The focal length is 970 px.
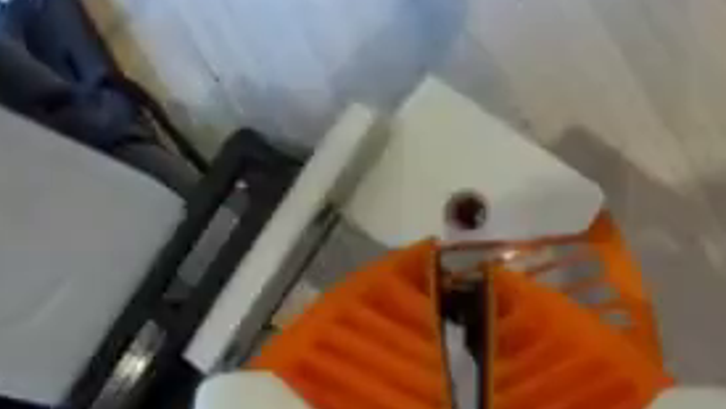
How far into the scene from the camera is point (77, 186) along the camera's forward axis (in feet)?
0.69

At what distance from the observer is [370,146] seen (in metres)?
0.22

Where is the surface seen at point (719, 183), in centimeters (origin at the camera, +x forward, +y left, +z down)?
(36.4, -13.8, -0.8)

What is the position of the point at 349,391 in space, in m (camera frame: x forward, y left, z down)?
(0.166, 0.002, 0.032)

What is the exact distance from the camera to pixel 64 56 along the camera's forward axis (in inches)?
18.00

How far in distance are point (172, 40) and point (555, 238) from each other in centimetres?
27.6

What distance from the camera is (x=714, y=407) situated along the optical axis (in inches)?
6.08

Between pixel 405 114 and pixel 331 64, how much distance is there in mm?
200

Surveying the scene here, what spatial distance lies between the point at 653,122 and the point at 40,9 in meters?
0.28

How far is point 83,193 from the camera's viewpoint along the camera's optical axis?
0.689 ft

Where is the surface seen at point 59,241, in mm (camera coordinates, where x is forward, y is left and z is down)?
(210, 63, 8)

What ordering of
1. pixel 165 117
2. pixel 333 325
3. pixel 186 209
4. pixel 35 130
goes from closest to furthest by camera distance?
pixel 333 325
pixel 35 130
pixel 186 209
pixel 165 117

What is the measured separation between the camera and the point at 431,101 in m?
0.23

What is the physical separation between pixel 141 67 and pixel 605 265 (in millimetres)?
292

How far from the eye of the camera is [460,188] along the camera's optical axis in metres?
0.22

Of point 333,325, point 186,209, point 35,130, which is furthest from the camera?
point 186,209

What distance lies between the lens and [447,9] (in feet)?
1.32

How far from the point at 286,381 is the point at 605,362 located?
5.5cm

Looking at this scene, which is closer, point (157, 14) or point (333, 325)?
point (333, 325)

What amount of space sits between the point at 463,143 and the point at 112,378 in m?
0.10

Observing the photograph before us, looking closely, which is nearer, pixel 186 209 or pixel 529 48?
pixel 186 209

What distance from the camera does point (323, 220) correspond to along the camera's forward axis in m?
0.23

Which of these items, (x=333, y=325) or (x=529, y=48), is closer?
(x=333, y=325)
